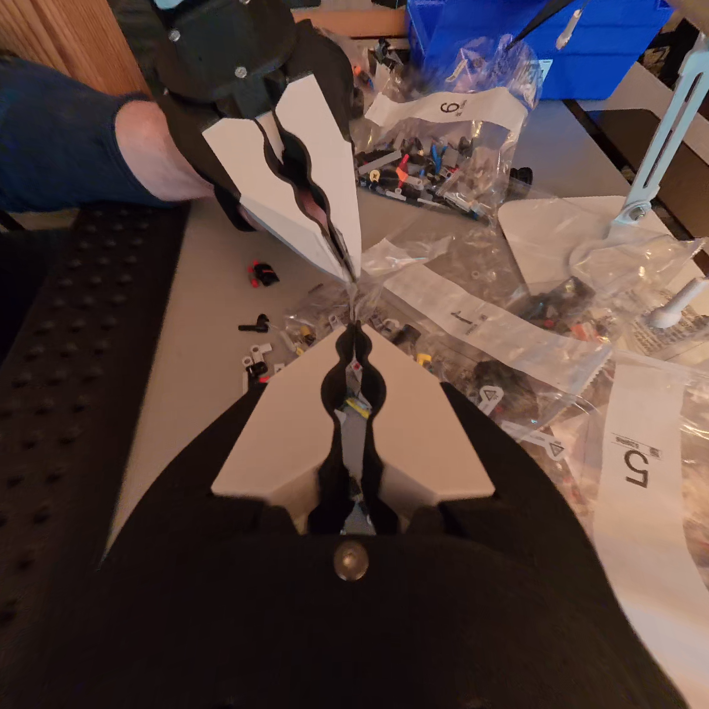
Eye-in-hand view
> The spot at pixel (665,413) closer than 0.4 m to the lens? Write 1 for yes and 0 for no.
1
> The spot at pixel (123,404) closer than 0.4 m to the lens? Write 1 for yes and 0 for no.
1
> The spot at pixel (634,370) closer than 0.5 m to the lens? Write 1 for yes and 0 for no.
1
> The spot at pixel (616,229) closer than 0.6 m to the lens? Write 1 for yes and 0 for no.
1
